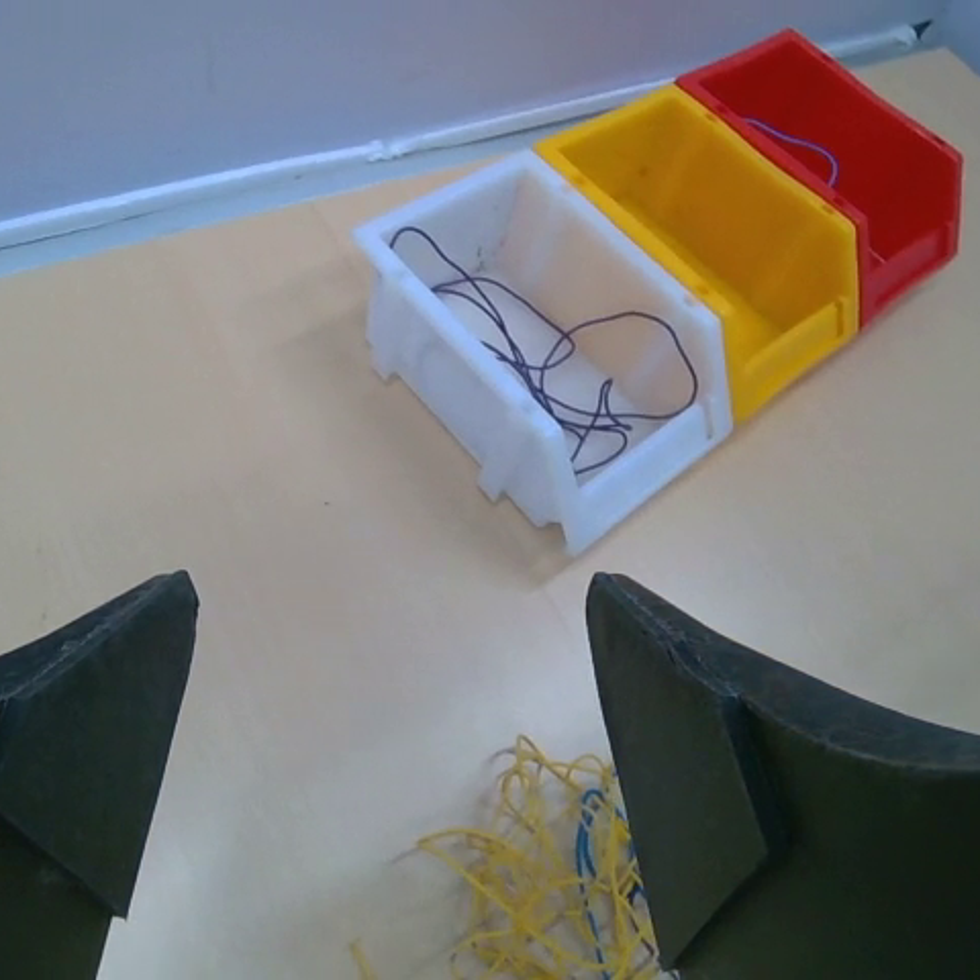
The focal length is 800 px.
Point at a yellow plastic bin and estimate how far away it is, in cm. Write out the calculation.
Position in the image: (738, 229)
Opposite edges: (633, 104), (822, 360)
Size in the image = sqrt((822 - 633)**2 + (360 - 104)**2) = 318 px
True size ~ 18.2 cm
Depth = focal length * true size / size in the image = 800 * 18.2 / 318 = 45.8 cm
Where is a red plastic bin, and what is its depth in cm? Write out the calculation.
Position in the image: (778, 90)
Opposite edges: (760, 43), (936, 271)
Size in the image = sqrt((936 - 760)**2 + (271 - 43)**2) = 288 px
True size ~ 18.2 cm
Depth = focal length * true size / size in the image = 800 * 18.2 / 288 = 50.6 cm
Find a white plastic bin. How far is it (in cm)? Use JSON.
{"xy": [511, 223], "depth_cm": 44.2}
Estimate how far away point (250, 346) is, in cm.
43.6
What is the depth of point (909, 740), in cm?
7.0
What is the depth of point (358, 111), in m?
0.50
